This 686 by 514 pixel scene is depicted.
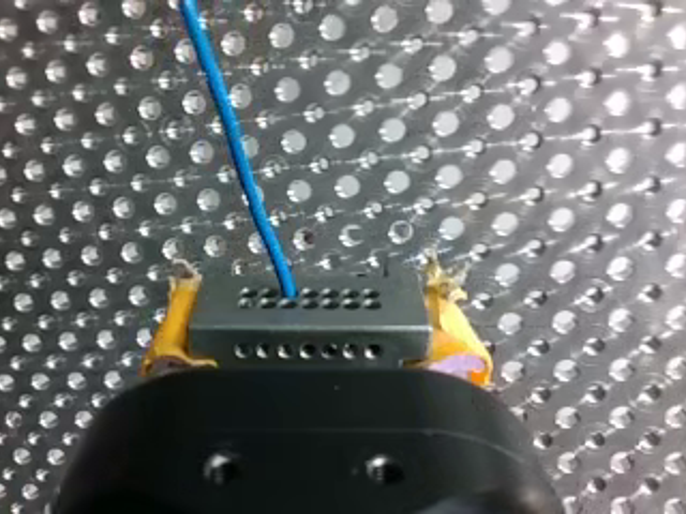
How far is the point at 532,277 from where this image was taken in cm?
25.7

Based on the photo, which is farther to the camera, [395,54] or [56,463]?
[56,463]

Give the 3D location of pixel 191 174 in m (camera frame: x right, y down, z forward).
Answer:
(-0.065, -0.035, 0.274)

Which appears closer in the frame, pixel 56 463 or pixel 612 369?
pixel 612 369

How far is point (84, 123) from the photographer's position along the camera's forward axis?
27.7 cm

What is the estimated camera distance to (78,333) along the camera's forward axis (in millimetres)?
300

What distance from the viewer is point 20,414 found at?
317 millimetres

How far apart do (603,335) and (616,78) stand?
0.315 ft

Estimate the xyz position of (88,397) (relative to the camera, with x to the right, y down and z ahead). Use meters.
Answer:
(-0.123, 0.068, 0.306)

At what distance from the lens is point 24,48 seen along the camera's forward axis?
276 mm

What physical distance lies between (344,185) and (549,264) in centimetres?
8.6

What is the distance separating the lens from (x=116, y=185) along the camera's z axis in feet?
0.92

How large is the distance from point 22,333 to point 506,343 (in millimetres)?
225

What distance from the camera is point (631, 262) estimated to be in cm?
25.0

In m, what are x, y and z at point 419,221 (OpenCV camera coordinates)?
(0.030, -0.014, 0.260)

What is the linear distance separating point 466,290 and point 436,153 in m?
0.06

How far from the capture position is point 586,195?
0.811ft

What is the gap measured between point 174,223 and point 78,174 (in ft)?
0.16

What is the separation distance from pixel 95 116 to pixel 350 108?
0.365ft

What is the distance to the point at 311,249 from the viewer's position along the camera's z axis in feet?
0.89
